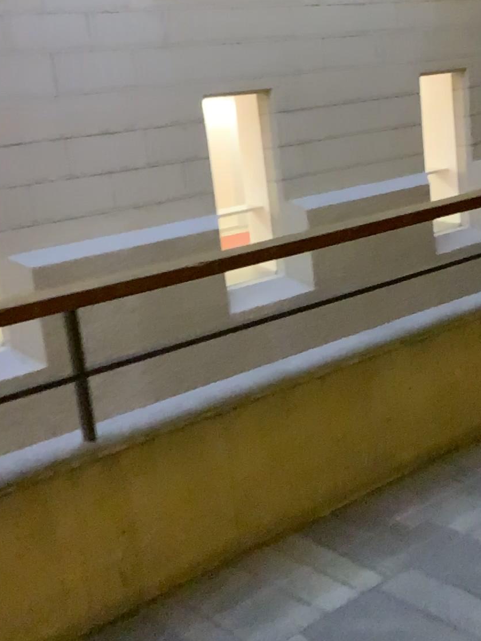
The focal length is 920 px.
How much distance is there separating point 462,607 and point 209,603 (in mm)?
711

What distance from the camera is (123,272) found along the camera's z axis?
2684 millimetres

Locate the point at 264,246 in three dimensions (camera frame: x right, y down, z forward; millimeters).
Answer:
(79, -237, 2930)

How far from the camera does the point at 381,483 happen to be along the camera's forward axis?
327 centimetres

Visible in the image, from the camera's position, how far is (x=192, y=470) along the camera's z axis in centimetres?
279

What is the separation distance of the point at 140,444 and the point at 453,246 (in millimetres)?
1649

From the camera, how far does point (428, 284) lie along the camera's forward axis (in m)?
3.69

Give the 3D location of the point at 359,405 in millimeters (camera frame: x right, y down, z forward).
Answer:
(417, 297, 3196)

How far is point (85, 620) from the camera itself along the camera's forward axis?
2.60 metres

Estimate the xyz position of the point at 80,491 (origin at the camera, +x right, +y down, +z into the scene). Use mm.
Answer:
(-437, 467, 2559)

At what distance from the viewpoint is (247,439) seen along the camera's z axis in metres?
2.91

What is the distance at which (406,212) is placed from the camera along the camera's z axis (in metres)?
3.32

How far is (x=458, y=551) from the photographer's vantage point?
2.72m

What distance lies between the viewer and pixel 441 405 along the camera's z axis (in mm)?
3475

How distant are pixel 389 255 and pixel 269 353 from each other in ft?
2.10
